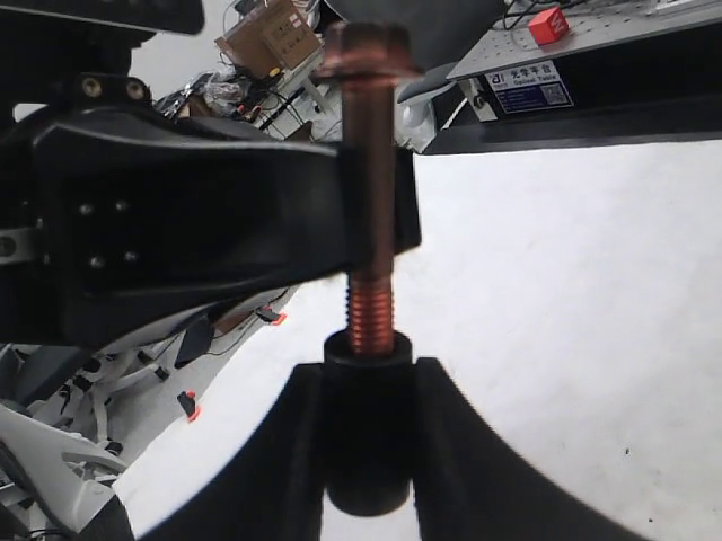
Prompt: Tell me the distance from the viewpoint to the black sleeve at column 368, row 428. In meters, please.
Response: Looks like 0.104 m.

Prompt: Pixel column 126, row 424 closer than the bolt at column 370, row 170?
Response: no

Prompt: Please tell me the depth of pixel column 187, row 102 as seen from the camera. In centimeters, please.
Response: Maybe 213.1 cm.

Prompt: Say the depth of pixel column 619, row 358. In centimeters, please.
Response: I'd say 38.8 cm.

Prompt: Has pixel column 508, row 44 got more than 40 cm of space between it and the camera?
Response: yes

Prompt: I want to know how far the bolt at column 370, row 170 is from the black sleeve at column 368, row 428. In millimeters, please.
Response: Somewhere around 48 mm.

